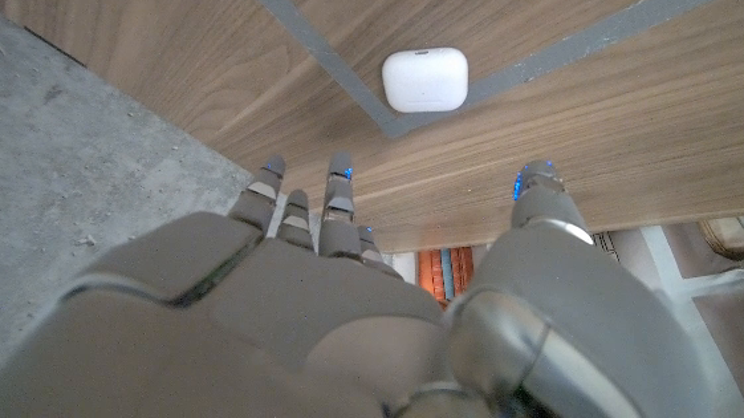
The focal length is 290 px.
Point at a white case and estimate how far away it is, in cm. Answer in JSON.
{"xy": [426, 73], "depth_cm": 19.8}
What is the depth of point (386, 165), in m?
0.33
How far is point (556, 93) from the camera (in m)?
0.21
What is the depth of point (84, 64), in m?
0.28
